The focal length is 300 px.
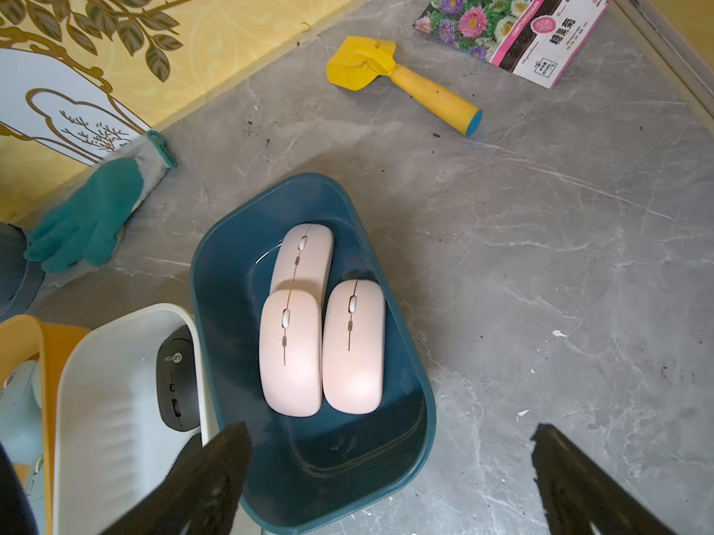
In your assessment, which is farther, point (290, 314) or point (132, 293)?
point (132, 293)

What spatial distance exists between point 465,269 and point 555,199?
0.328 ft

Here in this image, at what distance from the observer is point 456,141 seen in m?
0.303

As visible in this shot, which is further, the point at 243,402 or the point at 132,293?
the point at 132,293

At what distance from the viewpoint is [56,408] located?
1.032ft

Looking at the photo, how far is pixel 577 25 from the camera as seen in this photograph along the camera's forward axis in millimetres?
285

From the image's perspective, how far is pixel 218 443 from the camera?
8.7cm

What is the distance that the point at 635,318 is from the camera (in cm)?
22.2

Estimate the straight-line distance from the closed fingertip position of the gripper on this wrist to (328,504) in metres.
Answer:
0.166

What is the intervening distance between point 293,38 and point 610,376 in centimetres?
51.1

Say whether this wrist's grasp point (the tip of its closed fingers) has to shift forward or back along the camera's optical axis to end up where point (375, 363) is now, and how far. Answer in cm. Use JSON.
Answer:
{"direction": "forward", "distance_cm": 16.3}

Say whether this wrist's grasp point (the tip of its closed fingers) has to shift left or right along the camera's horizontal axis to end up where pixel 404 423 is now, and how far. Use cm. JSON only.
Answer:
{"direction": "right", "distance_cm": 3.4}

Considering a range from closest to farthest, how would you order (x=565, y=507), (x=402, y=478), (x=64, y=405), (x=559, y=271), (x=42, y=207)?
(x=565, y=507) < (x=402, y=478) < (x=559, y=271) < (x=64, y=405) < (x=42, y=207)

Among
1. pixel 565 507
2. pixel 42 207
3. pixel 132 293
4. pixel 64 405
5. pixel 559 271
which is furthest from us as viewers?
pixel 42 207

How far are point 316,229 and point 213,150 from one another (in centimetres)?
20.7

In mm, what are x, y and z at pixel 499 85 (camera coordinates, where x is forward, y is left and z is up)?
(301, -149, 176)

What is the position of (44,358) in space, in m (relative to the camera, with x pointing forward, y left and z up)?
(0.325, 0.308, -0.085)

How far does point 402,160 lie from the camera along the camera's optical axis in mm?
318

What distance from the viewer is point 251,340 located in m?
0.311

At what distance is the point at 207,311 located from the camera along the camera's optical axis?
11.08 inches

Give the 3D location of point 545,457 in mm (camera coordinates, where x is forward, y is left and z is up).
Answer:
(85, -56, -53)

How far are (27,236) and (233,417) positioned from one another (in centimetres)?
40.6

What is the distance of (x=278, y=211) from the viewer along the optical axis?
30.4 centimetres

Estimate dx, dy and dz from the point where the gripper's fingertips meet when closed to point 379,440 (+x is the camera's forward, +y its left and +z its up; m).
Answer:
(0.166, -0.012, -0.090)

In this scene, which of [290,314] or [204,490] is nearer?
[204,490]

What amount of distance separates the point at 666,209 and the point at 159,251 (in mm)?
533

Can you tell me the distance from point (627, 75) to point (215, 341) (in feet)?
1.452
